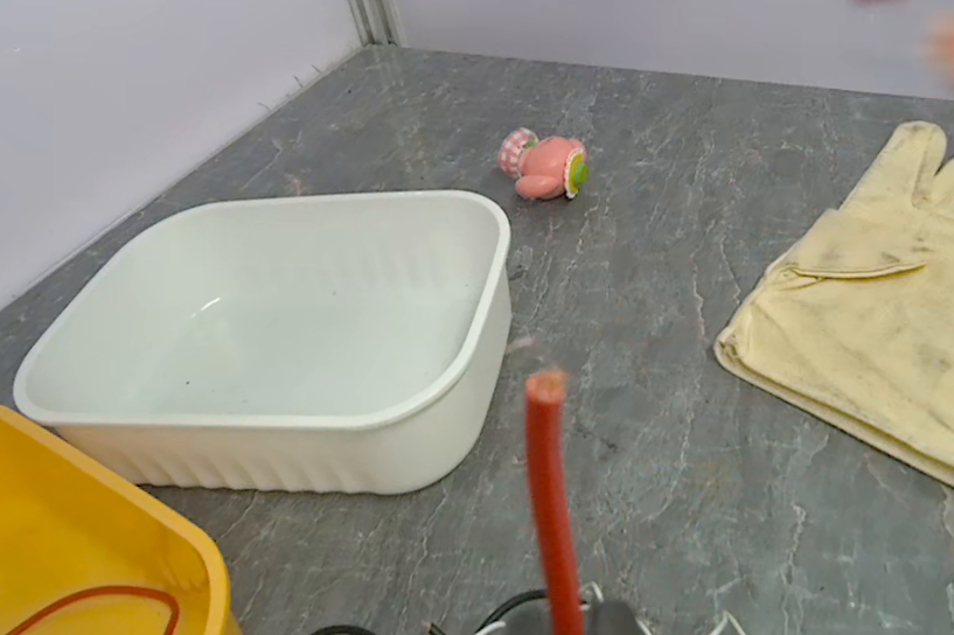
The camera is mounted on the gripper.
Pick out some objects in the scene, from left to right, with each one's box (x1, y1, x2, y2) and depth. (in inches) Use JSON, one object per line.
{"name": "white plastic bin", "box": [14, 190, 510, 493], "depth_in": 18.6}
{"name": "pink toy", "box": [497, 128, 587, 200], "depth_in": 20.9}

